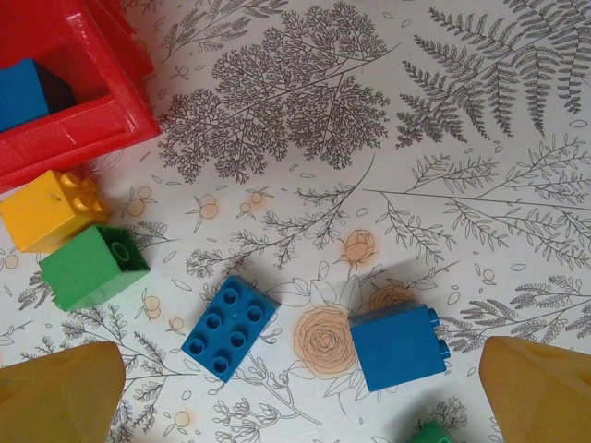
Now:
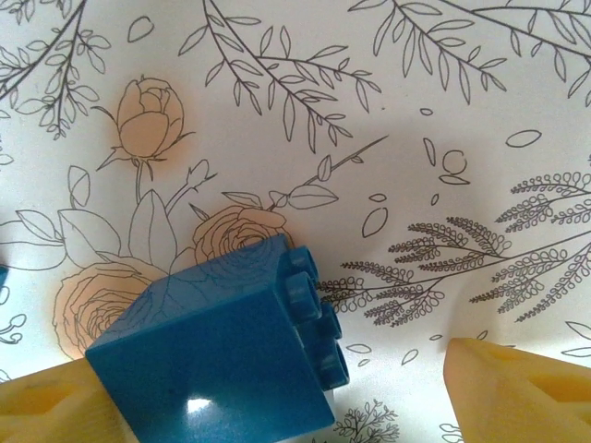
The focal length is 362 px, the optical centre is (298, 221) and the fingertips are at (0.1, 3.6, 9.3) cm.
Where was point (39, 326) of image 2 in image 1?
[286, 335]
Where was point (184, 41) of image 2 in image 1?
[378, 218]
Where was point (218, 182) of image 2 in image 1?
[385, 274]
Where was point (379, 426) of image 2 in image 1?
[456, 415]
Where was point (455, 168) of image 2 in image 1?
[489, 277]
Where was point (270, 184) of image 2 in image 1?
[407, 277]
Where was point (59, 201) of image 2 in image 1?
[312, 276]
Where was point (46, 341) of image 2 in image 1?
[288, 344]
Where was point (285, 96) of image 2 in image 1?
[417, 242]
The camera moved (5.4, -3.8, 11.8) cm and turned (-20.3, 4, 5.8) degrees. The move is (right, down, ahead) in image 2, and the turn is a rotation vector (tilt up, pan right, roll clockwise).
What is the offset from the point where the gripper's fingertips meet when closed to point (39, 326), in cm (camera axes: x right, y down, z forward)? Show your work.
Same point in image 1: (286, 335)
Lens distortion: small
Corrected for the turn = (286, 335) rotated by (20.3, -4, -5.8) degrees = (266, 205)
Parallax in x = 266 - 39 = 227 px
Pixels from centre = 266 - 298 = -32 px
Depth = (focal length × move right - pixels from centre × move ahead) / parallax = (362 × 5.4 - (-32) × 11.8) / 227 = (1954.8 - (-377.6)) / 227 = 2332.4 / 227 = 10.3 cm
Right of the camera = (x - centre x) × depth / focal length = (39 - 298) × 10.3 / 362 = -7.4 cm
Down from the camera = (y - centre y) × depth / focal length = (326 - 221) × 10.3 / 362 = 3.0 cm
From the fingertips = (right, down, depth) - fingertips = (-7.4, 3.0, 10.3) - (0.1, 3.6, 9.3) = (-7.5, -0.6, 1.0) cm
Between the fingers? no
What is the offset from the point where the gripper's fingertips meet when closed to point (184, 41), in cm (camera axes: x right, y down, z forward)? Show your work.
Same point in image 1: (378, 218)
Lens distortion: small
Corrected for the turn = (378, 218) rotated by (20.3, -4, -5.8) degrees = (349, 77)
Parallax in x = 349 - 184 = 165 px
Pixels from centre = 349 - 298 = 51 px
Depth = (focal length × move right - pixels from centre × move ahead) / parallax = (362 × 5.4 - 51 × 11.8) / 165 = (1954.8 - 601.8) / 165 = 1353 / 165 = 8.2 cm
Right of the camera = (x - centre x) × depth / focal length = (184 - 298) × 8.2 / 362 = -2.6 cm
Down from the camera = (y - centre y) × depth / focal length = (41 - 221) × 8.2 / 362 = -4.1 cm
From the fingertips = (right, down, depth) - fingertips = (-2.6, -4.1, 8.2) - (0.1, 3.6, 9.3) = (-2.7, -7.7, -1.1) cm
Between the fingers? no
